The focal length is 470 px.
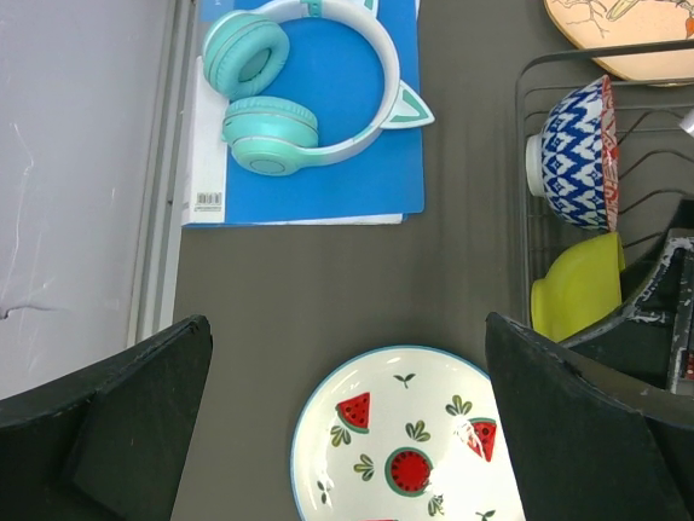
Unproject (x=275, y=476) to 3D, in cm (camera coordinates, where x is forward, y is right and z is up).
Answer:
(43.3, -6.7, -20.0)

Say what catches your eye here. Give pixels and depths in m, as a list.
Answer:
- red-rimmed patterned bowl (572, 155): 0.319 m
- lime-green bowl (578, 290): 0.307 m

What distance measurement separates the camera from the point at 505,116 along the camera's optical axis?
457 millimetres

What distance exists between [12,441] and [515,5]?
0.544 metres

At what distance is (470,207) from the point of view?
1.464ft

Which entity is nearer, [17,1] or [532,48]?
[17,1]

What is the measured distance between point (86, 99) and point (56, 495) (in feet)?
1.644

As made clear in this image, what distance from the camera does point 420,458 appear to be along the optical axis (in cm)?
40.6

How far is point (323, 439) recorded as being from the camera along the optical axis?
1.384 feet

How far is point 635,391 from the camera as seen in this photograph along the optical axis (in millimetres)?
85

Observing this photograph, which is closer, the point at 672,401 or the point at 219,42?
the point at 672,401

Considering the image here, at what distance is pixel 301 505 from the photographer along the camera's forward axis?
15.93 inches

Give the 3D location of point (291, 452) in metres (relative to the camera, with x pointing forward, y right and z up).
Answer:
(0.416, -0.049, -0.170)

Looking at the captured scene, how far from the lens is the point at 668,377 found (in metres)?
0.205

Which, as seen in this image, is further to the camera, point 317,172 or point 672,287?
point 317,172

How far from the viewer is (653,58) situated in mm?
431

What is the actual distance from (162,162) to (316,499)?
0.407 metres

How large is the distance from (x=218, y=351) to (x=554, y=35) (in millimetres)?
453
